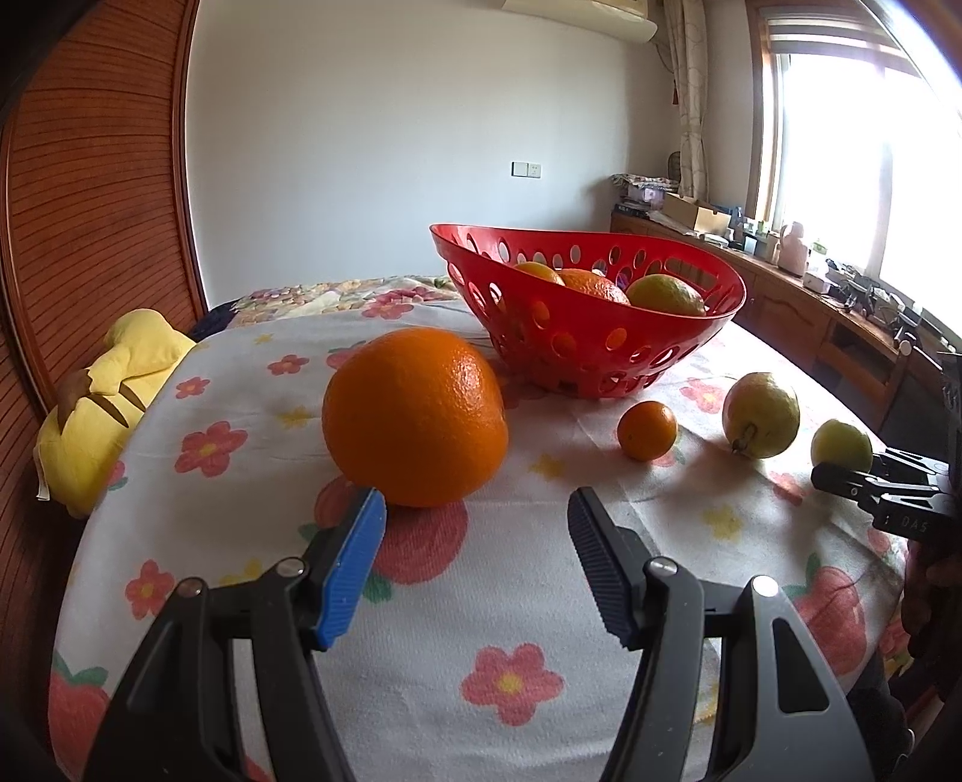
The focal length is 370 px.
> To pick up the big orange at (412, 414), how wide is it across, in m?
Probably around 0.079 m.
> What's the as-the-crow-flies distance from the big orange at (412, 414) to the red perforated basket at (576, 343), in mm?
I'd say 105 mm.
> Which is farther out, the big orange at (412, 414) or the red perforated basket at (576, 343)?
The red perforated basket.
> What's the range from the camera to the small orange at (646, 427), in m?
That's 0.190 m.
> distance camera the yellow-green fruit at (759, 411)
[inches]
Its depth is about 7.0 in.
